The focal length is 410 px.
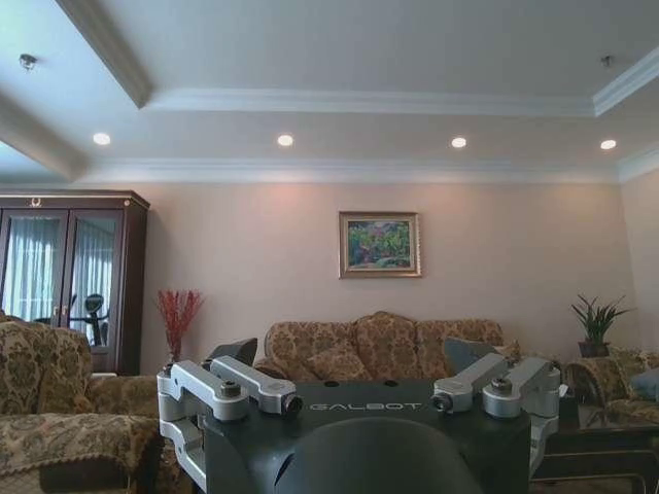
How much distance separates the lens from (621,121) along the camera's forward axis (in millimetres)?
3366

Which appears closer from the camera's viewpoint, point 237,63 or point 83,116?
point 237,63

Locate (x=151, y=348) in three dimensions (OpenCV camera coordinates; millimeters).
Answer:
(-1646, 874, 3684)

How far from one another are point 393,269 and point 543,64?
207.0 centimetres

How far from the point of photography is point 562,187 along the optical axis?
424.5 cm

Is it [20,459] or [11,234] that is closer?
[20,459]

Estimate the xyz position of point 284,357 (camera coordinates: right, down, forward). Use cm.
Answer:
(-35.8, 79.2, 305.8)

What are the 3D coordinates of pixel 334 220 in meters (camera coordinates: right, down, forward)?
(0.019, -0.314, 4.006)

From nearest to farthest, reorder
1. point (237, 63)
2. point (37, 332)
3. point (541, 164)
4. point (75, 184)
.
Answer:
point (37, 332) → point (237, 63) → point (75, 184) → point (541, 164)

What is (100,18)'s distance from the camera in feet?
7.367

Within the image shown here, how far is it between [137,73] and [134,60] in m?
0.156

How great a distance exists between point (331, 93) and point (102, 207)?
2.139 m

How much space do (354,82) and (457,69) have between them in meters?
0.723

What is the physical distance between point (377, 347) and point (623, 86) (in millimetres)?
2729

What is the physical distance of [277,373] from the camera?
8.719ft

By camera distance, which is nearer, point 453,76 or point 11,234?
point 453,76

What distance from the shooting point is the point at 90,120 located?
10.424ft

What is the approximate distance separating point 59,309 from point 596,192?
5240mm

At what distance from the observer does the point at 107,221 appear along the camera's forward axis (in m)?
3.437

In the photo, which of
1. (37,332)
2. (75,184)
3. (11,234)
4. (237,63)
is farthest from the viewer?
(75,184)

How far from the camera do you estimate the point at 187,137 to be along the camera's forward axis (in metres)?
3.498

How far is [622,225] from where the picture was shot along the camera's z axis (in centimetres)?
422.7

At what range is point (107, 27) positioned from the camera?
232.0 centimetres
